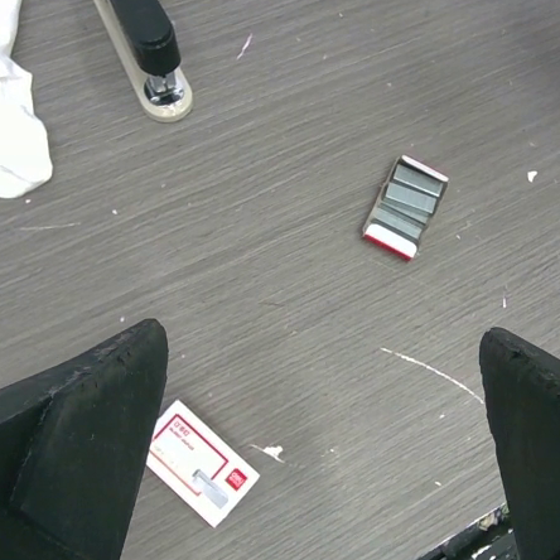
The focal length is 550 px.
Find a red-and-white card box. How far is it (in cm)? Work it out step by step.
Pixel: (208, 474)
Opposite edges: (172, 488), (219, 438)
Size in pixels = sqrt((219 - 172)^2 + (488 - 438)^2) = 69 px
Physical size: about 3.8 cm
Depth = focal length * physical size / size in pixels = 550 * 3.8 / 69 = 30.3 cm
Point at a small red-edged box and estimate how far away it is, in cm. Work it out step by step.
Pixel: (416, 184)
Opposite edges: (379, 194), (430, 218)
Size in pixels = sqrt((430 - 379)^2 + (218 - 194)^2) = 56 px
Physical size: about 4.1 cm
Depth = focal length * physical size / size in pixels = 550 * 4.1 / 56 = 40.3 cm
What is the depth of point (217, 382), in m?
0.34
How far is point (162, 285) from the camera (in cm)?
35.5
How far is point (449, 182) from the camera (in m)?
0.41
